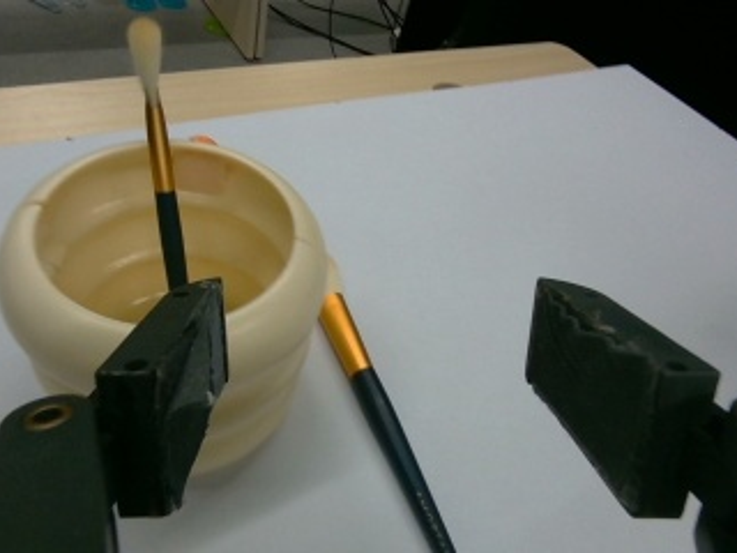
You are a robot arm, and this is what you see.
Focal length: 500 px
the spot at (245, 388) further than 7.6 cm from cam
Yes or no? Yes.
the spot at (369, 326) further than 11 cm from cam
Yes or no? Yes.
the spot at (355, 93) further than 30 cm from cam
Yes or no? Yes.
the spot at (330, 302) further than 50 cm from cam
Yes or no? No.
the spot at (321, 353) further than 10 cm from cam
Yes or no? Yes.
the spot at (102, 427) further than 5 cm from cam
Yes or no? Yes.
